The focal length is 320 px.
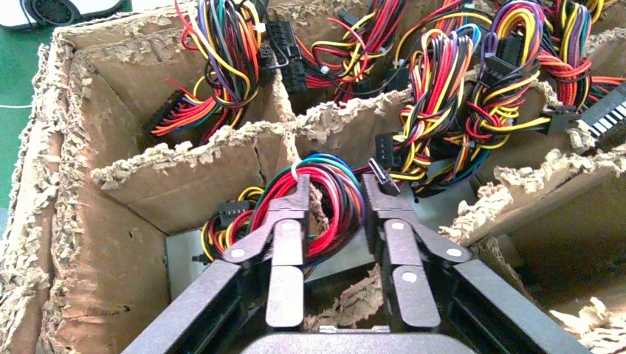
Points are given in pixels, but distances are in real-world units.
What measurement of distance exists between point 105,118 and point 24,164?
0.07 m

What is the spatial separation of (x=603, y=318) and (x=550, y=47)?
0.16m

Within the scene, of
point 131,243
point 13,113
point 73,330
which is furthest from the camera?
point 13,113

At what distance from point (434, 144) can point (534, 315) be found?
0.16 m

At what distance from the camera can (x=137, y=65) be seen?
0.22m

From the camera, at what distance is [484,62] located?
193 mm

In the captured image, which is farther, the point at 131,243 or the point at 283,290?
the point at 131,243

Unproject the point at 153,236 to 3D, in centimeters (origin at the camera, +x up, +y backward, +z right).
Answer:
(-4.1, -23.6, -11.9)

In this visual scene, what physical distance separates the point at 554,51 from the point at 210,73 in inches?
8.47

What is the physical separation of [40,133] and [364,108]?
16.8cm

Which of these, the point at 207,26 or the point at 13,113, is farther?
the point at 13,113

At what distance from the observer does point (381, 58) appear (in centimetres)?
23.8

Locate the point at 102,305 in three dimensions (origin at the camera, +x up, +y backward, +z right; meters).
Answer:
(-0.062, -0.159, -0.106)

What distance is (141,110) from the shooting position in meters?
0.25

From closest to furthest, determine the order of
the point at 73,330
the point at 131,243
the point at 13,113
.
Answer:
the point at 73,330, the point at 131,243, the point at 13,113

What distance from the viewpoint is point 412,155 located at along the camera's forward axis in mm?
181

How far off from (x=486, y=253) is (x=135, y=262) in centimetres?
27.3

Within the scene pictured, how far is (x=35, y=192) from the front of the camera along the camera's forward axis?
0.15 metres

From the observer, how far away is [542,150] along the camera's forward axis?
19.7 cm

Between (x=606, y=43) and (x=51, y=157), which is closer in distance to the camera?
(x=51, y=157)

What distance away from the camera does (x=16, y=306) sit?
0.12m

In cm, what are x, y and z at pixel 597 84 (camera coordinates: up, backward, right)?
(6.8, -22.5, 19.9)

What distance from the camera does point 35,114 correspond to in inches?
6.53
